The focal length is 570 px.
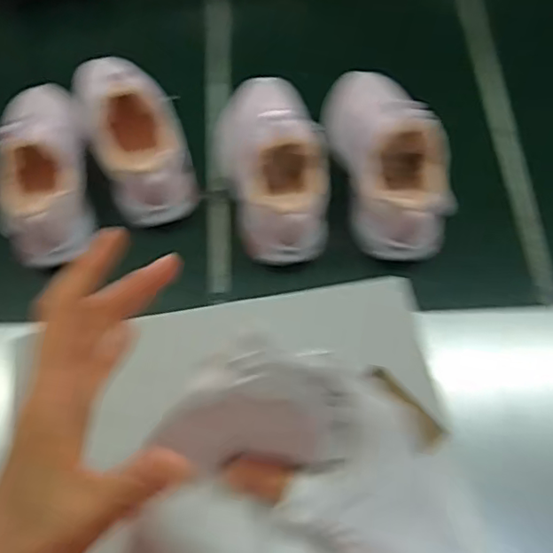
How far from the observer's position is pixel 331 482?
266 mm

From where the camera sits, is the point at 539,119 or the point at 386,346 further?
the point at 539,119

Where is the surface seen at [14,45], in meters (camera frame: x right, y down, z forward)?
(-0.355, -0.312, 0.728)

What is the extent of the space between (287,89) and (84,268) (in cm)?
43.5

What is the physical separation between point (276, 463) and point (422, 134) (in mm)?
357

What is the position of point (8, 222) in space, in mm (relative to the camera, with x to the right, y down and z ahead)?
(-261, -52, 522)

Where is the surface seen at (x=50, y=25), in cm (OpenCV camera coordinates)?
(-34.6, -38.4, 82.9)

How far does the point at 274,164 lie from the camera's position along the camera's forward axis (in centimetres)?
53.2

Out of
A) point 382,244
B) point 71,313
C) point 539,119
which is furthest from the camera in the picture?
point 539,119

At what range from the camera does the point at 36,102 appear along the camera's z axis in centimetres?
59.9

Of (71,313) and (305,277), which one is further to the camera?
(305,277)

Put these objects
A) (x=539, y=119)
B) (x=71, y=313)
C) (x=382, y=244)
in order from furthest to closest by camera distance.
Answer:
1. (x=539, y=119)
2. (x=382, y=244)
3. (x=71, y=313)

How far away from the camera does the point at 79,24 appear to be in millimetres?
881

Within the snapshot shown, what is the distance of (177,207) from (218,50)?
9.15 inches

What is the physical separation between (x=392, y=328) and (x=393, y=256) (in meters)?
0.079

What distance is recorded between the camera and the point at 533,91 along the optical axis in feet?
3.931

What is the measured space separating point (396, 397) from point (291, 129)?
251 millimetres

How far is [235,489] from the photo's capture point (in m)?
0.263

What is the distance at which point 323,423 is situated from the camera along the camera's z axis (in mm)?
252

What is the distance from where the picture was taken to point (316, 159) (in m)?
0.539

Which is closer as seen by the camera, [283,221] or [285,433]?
[285,433]

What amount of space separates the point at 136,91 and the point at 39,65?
0.310m

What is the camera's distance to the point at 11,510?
216 mm
